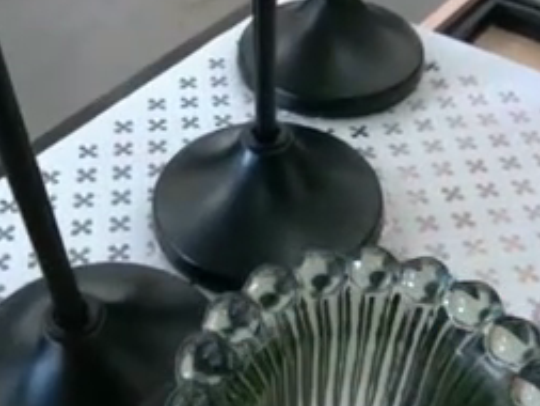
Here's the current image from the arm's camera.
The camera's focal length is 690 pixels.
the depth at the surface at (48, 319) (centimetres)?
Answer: 15.3 centimetres, roughly.
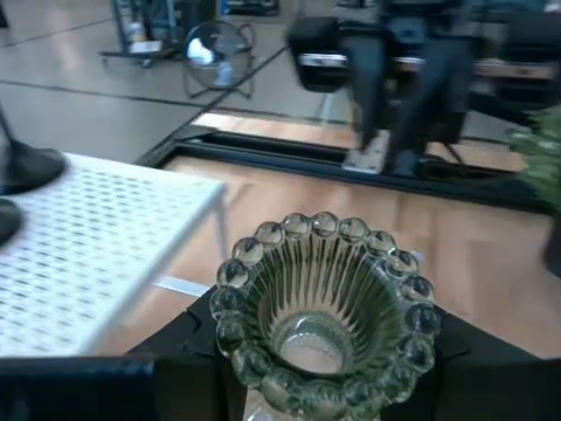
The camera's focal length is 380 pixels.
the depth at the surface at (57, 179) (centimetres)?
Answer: 32.0 centimetres, roughly.
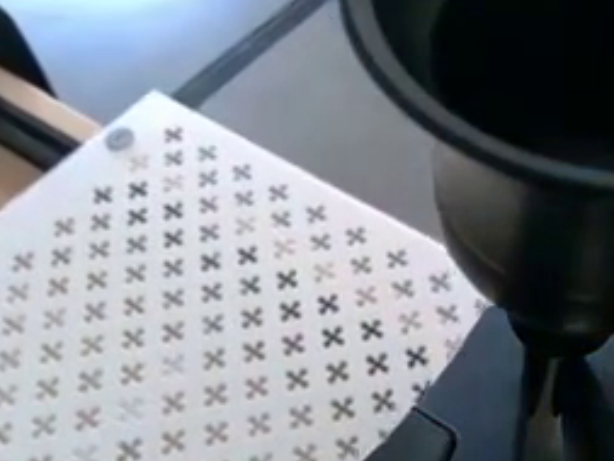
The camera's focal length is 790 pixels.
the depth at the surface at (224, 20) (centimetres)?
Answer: 193.0 centimetres, roughly.
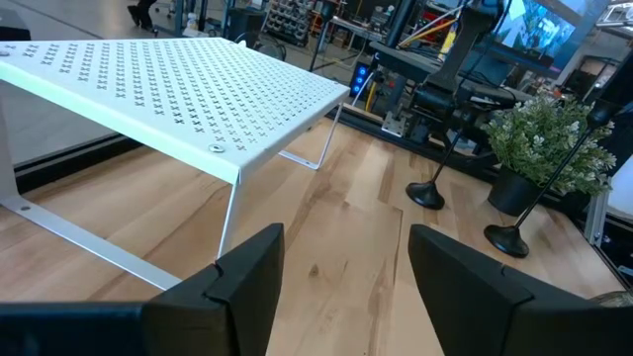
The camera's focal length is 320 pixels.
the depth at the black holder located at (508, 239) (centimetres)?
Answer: 52.1 centimetres, roughly.
